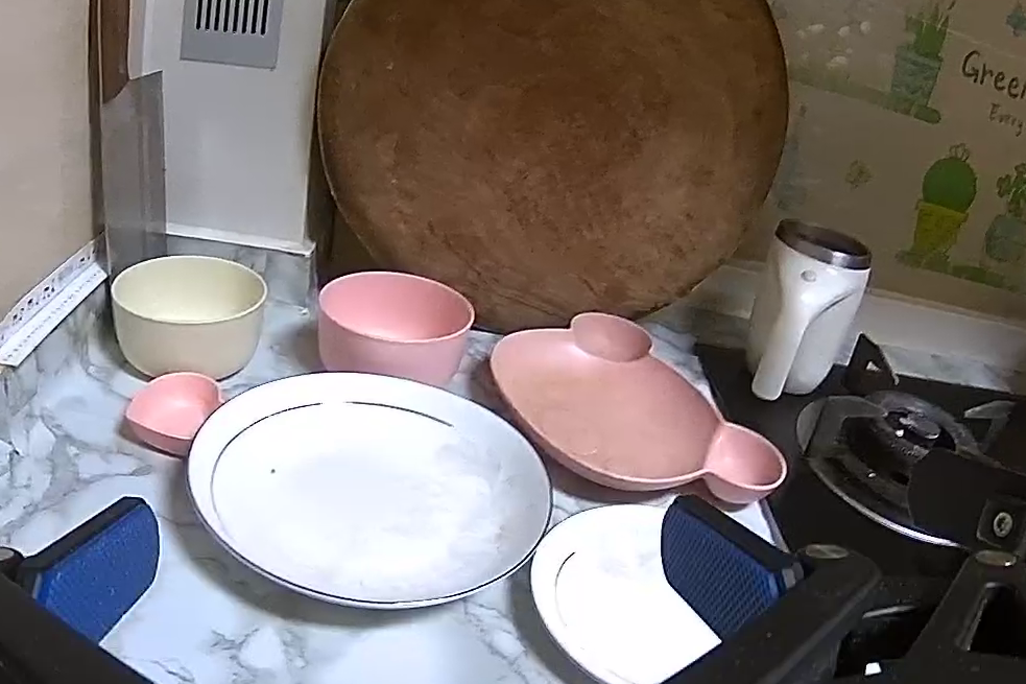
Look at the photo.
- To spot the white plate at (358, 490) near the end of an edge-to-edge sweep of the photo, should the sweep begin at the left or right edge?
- right
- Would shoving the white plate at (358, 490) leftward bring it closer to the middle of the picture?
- no
